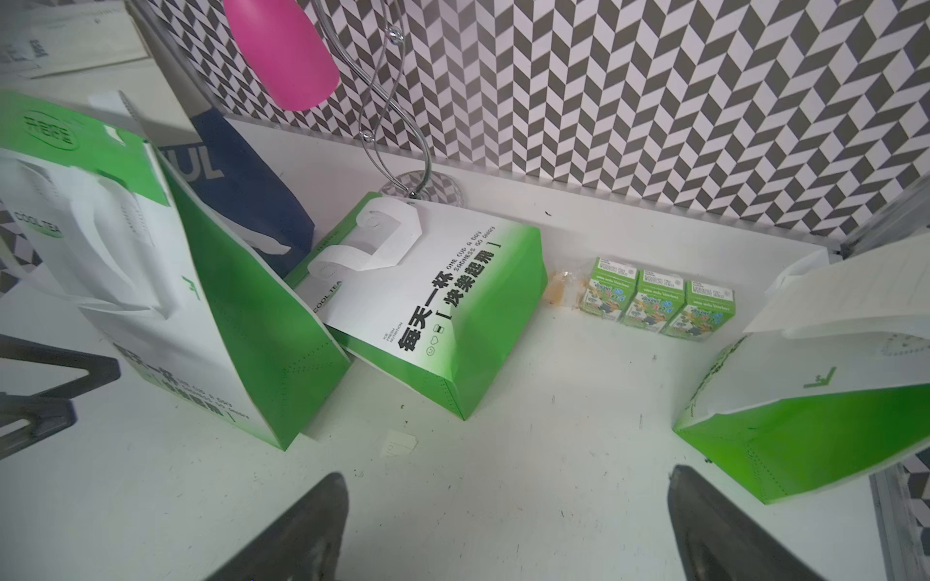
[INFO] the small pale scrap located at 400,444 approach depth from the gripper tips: 0.185 meters.
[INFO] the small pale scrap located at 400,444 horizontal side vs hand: Left.
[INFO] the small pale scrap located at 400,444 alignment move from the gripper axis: Left by 0.095 meters / down by 0.197 meters.
